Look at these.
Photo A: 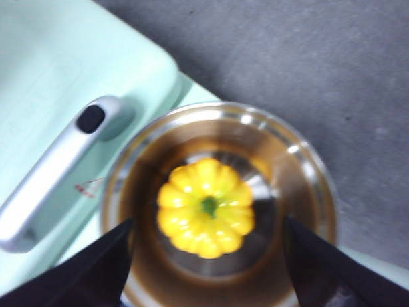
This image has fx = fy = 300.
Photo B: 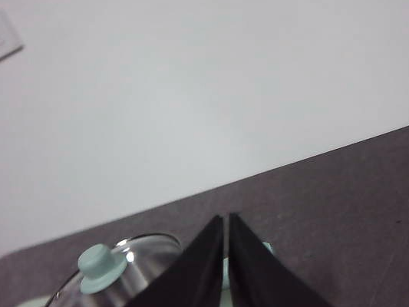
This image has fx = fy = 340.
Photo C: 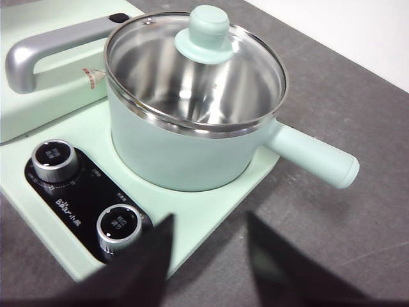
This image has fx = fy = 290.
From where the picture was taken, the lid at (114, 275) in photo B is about 34 cm away.
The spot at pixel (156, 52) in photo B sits 74 cm from the camera.
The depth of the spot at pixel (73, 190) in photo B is 93 cm.
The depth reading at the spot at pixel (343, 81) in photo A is 36 cm.
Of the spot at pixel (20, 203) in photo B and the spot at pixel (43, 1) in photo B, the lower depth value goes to the spot at pixel (43, 1) in photo B.
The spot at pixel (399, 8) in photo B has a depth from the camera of 61 cm.
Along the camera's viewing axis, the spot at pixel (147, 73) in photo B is 76 cm out.
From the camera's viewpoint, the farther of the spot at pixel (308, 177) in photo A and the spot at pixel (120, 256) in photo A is the spot at pixel (308, 177) in photo A.
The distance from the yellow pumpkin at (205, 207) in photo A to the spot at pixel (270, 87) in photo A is 19 cm.
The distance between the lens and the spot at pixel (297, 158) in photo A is 20 cm.
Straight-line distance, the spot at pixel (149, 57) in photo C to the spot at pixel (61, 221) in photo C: 16 cm.
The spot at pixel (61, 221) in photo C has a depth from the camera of 23 cm.
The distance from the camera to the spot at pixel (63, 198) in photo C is 24 cm.
